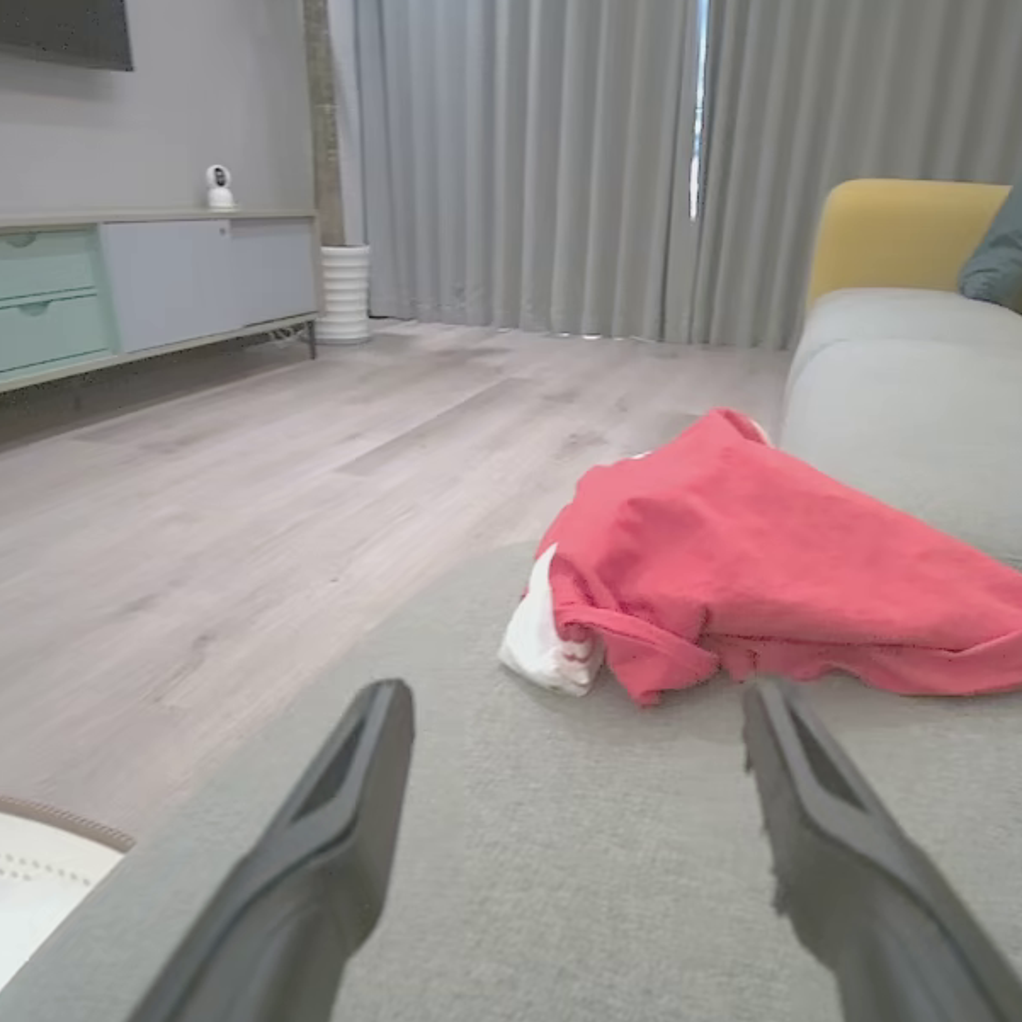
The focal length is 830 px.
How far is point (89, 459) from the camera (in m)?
1.888
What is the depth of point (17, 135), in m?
2.160
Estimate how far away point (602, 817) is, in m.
0.308
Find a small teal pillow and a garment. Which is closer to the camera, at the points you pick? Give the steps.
Small teal pillow: at (1016, 255), depth ≈ 217.5 cm
Garment: at (735, 565), depth ≈ 35.4 cm
Comparison: 35.4 < 217.5
Closer: garment
